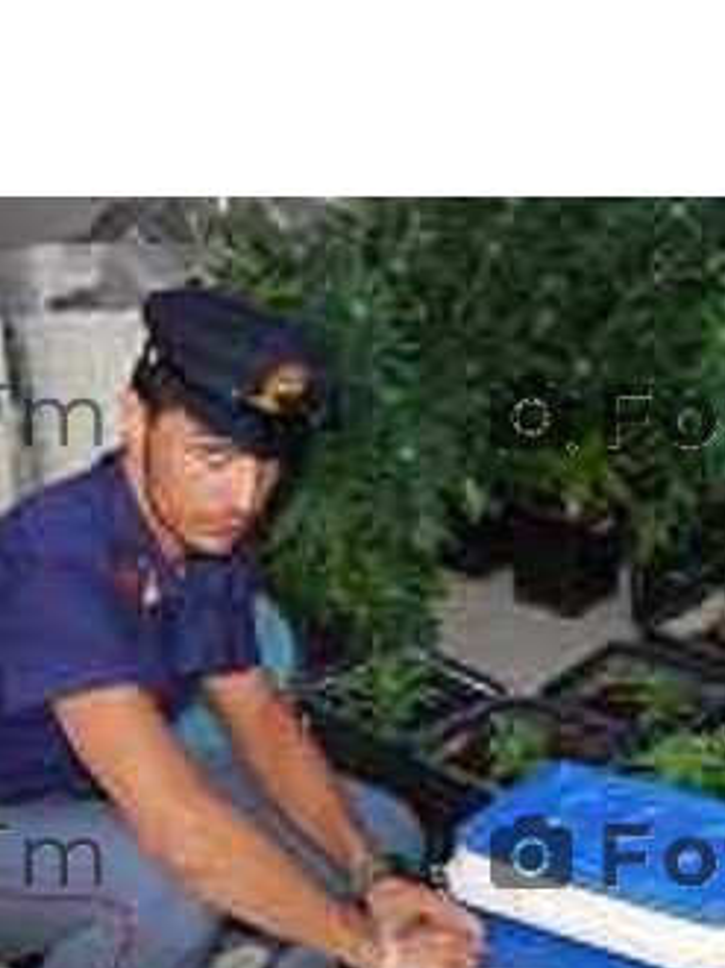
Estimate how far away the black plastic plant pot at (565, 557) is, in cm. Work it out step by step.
Edges: (510, 563), (621, 563)
Actual size ≈ 23.4 cm
Apparent size = 621 − 510 = 111 px
Focal length ≈ 2200 px
Distance from the camera = focal length × actual size / apparent size = 2200 × 23.4 / 111 = 463.8 cm
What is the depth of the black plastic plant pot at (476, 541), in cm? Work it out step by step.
Edges: (442, 555), (510, 555)
Actual size ≈ 14.9 cm
Apparent size = 510 − 442 = 68 px
Distance from the camera = focal length × actual size / apparent size = 2200 × 14.9 / 68 = 482.1 cm
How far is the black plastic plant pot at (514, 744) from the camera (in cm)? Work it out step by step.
Edges: (431, 761), (605, 720)
Actual size ≈ 30.0 cm
Apparent size = √((605 − 431)² + (761 − 720)²) = 179 px
Distance from the camera = focal length × actual size / apparent size = 2200 × 30.0 / 179 = 368.7 cm
